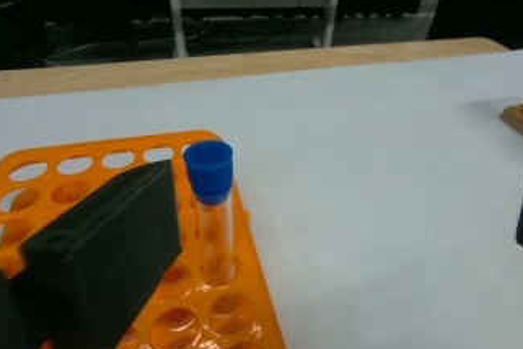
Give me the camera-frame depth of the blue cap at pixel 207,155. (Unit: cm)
12.2 cm.
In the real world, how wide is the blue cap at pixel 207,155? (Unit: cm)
1.4 cm.
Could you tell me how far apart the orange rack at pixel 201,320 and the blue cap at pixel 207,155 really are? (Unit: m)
0.072 m.
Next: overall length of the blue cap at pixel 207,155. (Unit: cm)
2.3 cm.
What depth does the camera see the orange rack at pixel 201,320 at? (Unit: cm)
14.5 cm.
